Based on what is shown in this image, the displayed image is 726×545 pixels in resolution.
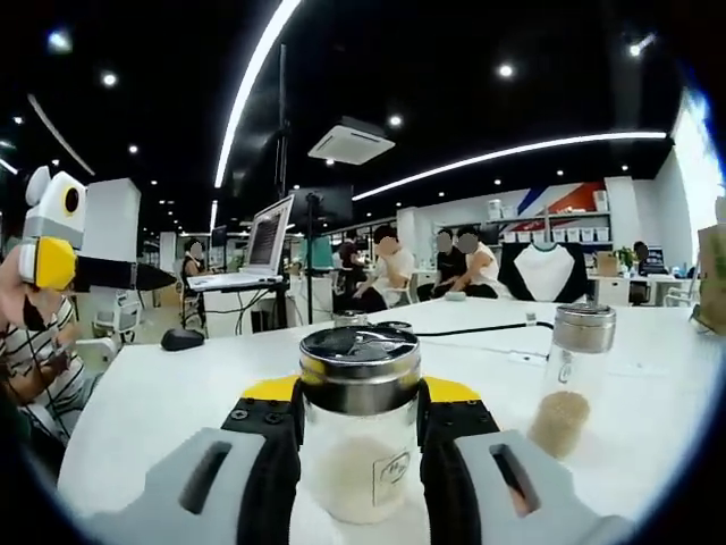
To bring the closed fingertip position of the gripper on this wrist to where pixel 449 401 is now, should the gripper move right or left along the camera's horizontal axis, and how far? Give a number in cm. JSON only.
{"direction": "right", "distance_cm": 2.3}

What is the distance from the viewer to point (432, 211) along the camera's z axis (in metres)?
5.955

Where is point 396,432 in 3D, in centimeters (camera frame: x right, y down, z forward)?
(1.5, 6.9, 8.6)

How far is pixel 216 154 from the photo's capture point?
112.31 inches

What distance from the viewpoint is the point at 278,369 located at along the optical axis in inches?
12.67

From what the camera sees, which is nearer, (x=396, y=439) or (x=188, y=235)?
(x=396, y=439)

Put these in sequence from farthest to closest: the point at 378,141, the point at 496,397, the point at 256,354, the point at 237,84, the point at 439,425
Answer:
the point at 378,141 → the point at 237,84 → the point at 256,354 → the point at 496,397 → the point at 439,425

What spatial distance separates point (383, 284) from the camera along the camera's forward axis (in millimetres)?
2144

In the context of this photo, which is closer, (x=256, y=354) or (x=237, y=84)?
(x=256, y=354)

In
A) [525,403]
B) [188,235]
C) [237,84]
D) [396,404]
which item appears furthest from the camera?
[188,235]

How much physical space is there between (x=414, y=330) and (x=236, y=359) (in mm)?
375

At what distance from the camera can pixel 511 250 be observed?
99.2 cm

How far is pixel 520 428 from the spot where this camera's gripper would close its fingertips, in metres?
0.165

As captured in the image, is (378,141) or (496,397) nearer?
(496,397)

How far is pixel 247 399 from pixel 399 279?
2036mm

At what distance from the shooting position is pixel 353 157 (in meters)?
3.242

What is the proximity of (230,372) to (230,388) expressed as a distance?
48mm

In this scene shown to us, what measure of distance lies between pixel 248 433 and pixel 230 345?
0.421 metres

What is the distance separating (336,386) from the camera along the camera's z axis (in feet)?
0.272

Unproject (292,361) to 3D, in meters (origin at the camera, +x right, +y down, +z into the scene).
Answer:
(-0.111, 0.145, 0.357)

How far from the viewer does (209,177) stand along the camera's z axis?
3523 mm

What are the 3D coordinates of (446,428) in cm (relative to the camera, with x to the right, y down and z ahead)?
(2.7, 5.0, 6.1)

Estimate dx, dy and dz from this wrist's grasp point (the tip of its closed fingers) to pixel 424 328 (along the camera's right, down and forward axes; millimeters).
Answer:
(138, 78, 407)

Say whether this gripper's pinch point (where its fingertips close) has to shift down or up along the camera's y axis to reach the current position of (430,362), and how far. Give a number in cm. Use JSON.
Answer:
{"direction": "down", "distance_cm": 8.5}

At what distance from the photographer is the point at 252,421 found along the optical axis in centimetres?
6.2

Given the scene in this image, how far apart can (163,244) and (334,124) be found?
4.699 meters

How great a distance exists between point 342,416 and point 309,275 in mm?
1796
